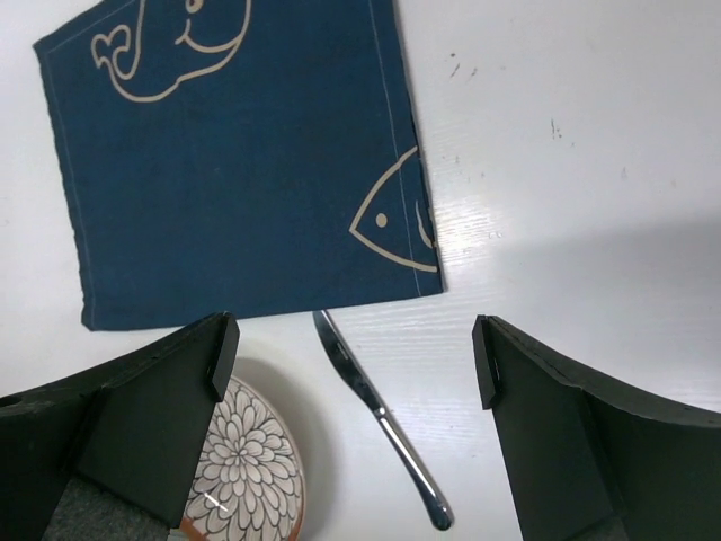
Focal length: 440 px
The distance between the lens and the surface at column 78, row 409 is 7.5 centimetres.
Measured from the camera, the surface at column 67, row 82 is 52.4 centimetres away.
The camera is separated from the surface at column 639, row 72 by 28.1 centimetres.
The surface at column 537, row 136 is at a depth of 31.2 centimetres.
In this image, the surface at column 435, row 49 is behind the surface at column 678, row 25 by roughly 6.5 centimetres.
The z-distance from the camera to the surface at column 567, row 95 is 30.0 centimetres.
